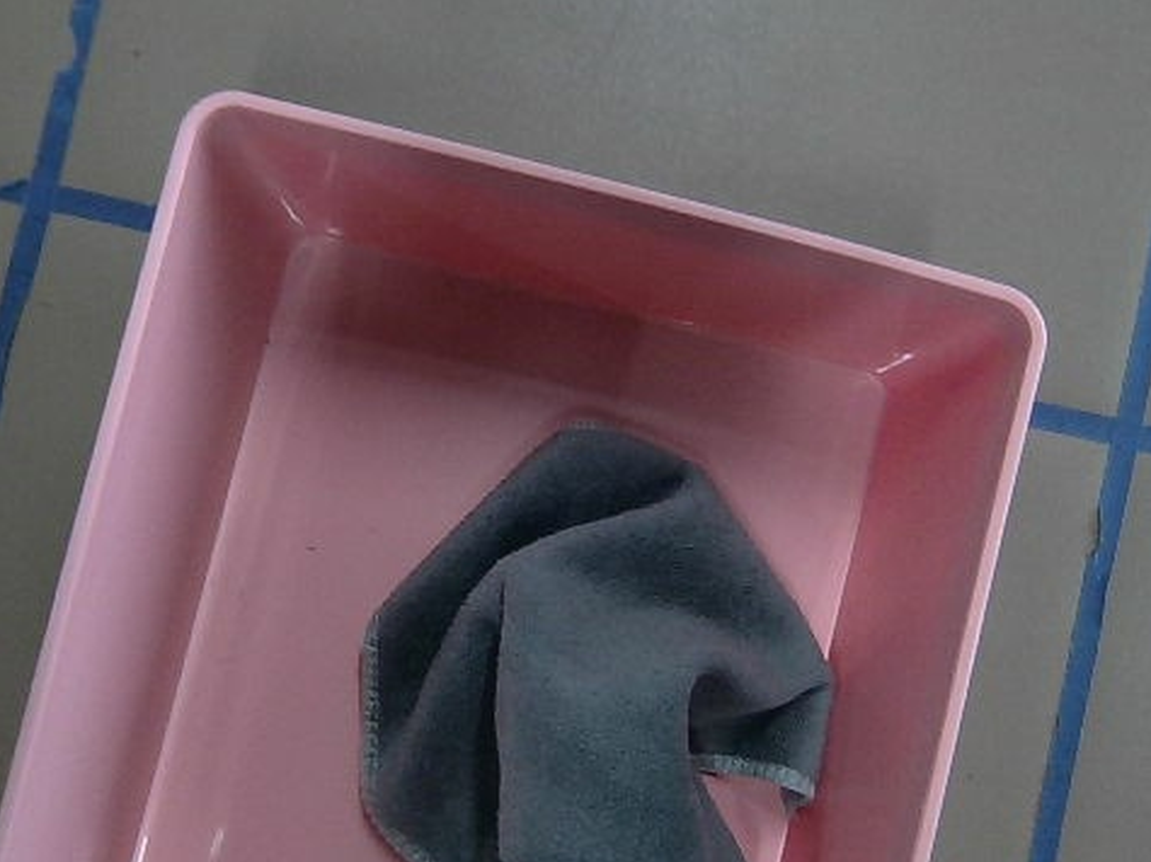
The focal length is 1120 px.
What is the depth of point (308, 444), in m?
0.398
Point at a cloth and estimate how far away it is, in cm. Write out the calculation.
Pixel: (594, 645)
Endpoints: (364, 660), (826, 736)
Size in the image = √((826 - 364)² + (736 - 660)²) = 468 px
Physical size ≈ 16.1 cm
Distance = focal length · physical size / size in the image = 1120 · 16.1 / 468 = 38.5 cm
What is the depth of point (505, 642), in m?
0.350
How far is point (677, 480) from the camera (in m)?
0.393
